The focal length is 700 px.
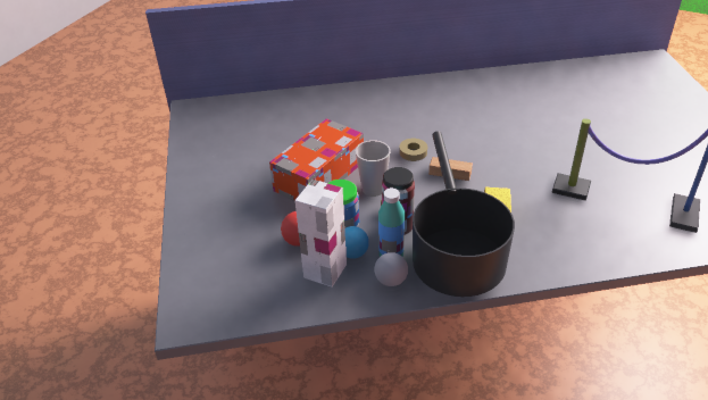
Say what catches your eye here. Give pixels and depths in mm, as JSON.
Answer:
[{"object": "ball", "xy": [391, 269], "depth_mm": 1344}, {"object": "cup", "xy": [372, 168], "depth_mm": 1534}, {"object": "box", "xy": [322, 232], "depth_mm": 1300}]

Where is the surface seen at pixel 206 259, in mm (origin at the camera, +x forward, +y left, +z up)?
(1463, 307, -124)

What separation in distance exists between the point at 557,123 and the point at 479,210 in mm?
492

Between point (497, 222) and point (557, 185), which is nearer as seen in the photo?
point (497, 222)

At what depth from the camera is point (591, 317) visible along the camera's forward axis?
2294 millimetres

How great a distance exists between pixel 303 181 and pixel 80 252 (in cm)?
142.5

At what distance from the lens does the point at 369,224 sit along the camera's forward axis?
1528 millimetres

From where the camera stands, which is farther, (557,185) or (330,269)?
(557,185)

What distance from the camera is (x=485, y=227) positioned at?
1469 millimetres

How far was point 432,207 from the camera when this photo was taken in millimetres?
1443

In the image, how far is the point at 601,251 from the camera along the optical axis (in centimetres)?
144.1

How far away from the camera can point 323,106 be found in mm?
1890

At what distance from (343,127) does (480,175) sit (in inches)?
13.54

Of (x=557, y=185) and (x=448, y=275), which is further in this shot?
(x=557, y=185)

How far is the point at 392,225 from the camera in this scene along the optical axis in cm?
137.0

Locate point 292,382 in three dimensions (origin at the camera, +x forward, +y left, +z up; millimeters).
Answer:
(2148, 188, -560)

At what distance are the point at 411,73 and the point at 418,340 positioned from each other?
85.9 centimetres

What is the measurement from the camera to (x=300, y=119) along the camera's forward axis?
1843mm
